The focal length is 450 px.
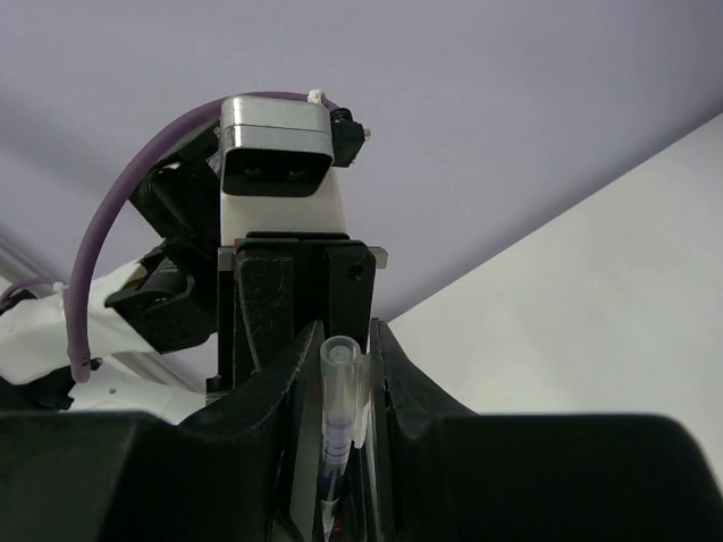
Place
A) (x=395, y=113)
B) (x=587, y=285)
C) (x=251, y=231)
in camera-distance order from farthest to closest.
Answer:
(x=395, y=113) → (x=587, y=285) → (x=251, y=231)

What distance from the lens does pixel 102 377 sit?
44.0 centimetres

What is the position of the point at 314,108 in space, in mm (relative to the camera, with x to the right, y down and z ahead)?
(-18, -64, 178)

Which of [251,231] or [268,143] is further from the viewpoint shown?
[251,231]

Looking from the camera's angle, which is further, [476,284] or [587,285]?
[476,284]

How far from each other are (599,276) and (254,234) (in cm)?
45.1

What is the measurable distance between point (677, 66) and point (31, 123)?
0.823 m

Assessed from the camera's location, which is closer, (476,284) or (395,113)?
(395,113)

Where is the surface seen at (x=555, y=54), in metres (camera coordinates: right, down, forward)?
(0.246, -0.275, 0.564)

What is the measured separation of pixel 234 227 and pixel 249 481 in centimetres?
16.2

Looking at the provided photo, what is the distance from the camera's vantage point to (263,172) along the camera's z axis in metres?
0.188

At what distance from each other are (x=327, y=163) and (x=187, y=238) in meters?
0.120

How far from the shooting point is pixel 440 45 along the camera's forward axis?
550 millimetres

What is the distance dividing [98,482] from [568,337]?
0.514 meters

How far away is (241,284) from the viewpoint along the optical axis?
183 millimetres

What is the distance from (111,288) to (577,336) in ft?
1.447

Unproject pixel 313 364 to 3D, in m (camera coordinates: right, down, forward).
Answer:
(-0.011, 0.022, 0.108)

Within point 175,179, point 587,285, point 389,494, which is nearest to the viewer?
point 389,494

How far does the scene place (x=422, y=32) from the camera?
21.28 inches

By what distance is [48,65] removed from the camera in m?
0.510

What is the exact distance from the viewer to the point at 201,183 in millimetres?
243

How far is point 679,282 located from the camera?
0.449 meters

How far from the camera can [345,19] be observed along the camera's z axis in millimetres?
526
